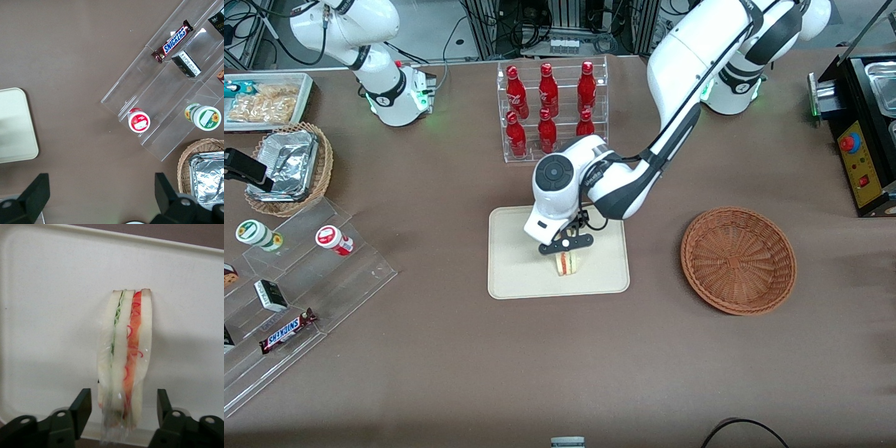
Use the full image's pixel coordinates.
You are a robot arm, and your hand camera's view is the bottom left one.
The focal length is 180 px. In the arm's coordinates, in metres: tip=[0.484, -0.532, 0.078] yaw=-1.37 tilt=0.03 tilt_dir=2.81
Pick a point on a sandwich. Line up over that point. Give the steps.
Sandwich: at (125, 359)
Spot straight below the gripper: (124, 396)
Offset right in the image ≈ 0.001 m
Offset up in the image ≈ 0.034 m
Image right, in the arm's axes = (cos(yaw), sin(yaw)) = (cos(-1.37), sin(-1.37)) = (0.199, -0.980)
Image up, in the arm's axes = (-sin(yaw), cos(yaw)) = (0.980, 0.199)
Move = offset right · image right + offset up · image up = 0.001 · (0.199, -0.980) + 0.034 · (0.980, 0.199) = (0.034, 0.006) m
Target = tip + move = (0.484, -0.532) + (0.034, 0.006) = (0.518, -0.526) m
Distance to move = √(0.034² + 0.006²) = 0.035 m
Lined up to begin with (within 0.02 m)? 0.035 ≥ 0.02, so no
